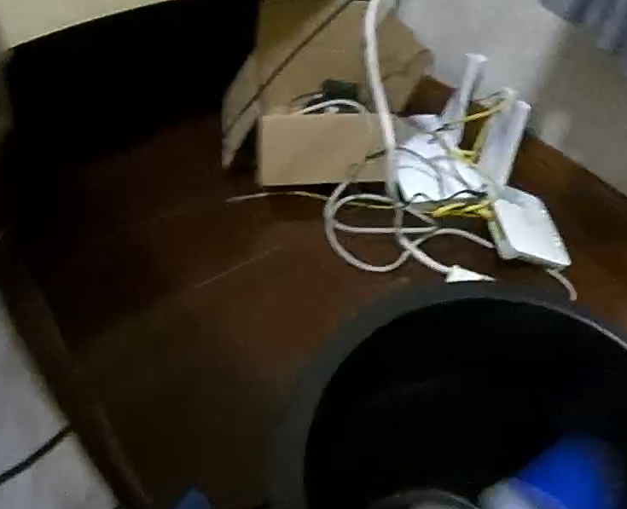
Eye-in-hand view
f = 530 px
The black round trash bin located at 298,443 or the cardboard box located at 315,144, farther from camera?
The cardboard box.
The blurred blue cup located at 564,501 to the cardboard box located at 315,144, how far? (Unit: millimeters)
Roughly 565 mm.
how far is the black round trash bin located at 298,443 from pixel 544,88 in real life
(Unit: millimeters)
Roughly 736 mm.
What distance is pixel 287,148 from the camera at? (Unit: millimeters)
Roughly 706 mm.
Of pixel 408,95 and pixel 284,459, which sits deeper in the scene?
Pixel 408,95.
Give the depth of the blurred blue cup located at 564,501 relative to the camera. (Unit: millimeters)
Roughly 242 mm.
